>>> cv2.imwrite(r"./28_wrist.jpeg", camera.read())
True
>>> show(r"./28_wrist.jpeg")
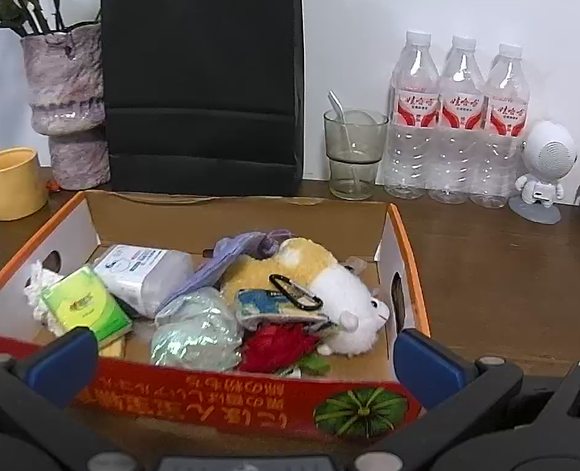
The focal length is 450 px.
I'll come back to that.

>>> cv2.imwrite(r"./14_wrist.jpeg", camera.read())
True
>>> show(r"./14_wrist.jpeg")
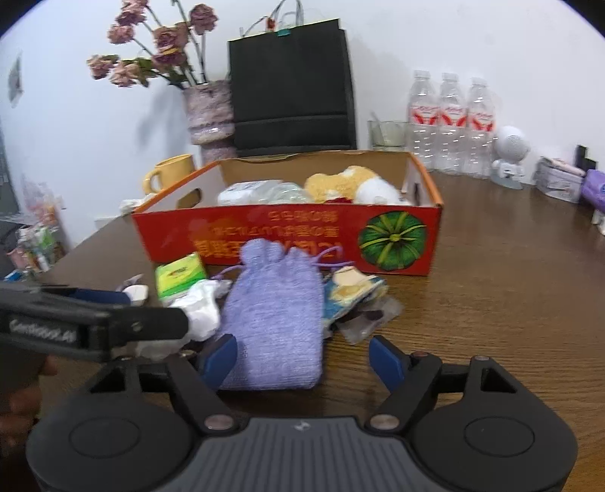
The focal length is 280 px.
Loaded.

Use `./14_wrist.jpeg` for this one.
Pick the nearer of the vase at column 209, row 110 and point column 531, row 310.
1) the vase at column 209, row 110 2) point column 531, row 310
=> 2)
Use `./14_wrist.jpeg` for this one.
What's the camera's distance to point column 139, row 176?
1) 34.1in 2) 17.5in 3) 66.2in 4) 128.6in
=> 1)
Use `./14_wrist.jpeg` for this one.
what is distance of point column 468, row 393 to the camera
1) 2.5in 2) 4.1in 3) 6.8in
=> 1)
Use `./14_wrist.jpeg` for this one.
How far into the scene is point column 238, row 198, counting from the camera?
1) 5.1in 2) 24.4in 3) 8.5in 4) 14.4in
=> 4)
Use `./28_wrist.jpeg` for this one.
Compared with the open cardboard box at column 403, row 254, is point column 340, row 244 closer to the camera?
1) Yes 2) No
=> 2)
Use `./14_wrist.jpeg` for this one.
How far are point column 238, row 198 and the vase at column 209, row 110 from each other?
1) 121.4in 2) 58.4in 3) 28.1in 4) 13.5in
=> 4)
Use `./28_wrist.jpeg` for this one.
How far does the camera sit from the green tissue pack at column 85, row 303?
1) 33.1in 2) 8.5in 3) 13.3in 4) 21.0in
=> 3)
